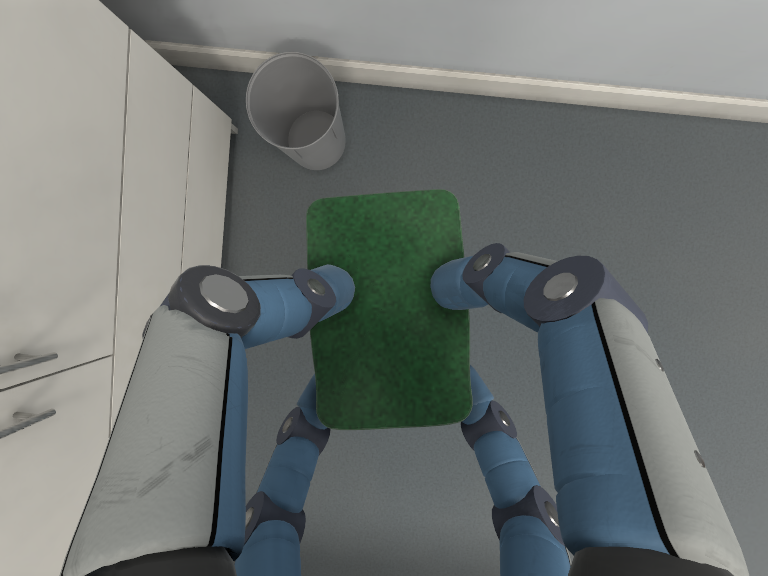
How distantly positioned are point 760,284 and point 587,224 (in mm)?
611

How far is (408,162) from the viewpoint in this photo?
1102 millimetres

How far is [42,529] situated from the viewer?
1.875 feet

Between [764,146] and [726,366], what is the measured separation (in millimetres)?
733

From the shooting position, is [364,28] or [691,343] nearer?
[364,28]

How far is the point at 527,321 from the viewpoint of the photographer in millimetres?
79

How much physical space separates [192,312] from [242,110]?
4.220ft

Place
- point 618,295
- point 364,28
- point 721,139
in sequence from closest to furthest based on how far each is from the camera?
point 618,295
point 364,28
point 721,139

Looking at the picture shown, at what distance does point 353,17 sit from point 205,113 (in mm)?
464

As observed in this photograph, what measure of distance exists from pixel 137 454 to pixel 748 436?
176.1 centimetres

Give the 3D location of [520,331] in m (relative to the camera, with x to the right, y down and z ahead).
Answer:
(0.472, 0.150, 1.130)

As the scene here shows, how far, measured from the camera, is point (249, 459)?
3.920ft

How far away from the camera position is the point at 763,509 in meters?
1.148

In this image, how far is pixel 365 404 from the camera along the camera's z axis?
123 millimetres

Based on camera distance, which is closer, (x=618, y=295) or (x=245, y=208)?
(x=618, y=295)

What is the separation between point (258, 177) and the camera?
1.121m

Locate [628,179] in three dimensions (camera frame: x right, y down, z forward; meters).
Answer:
(0.811, -0.360, 1.083)

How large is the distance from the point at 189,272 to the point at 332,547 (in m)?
1.501

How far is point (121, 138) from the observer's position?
2.105 ft

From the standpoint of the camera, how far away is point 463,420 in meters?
0.125

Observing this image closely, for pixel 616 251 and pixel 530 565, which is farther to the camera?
pixel 616 251

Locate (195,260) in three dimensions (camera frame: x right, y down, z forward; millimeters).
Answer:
(-533, -78, 924)

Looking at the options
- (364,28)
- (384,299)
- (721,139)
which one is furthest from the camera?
(721,139)
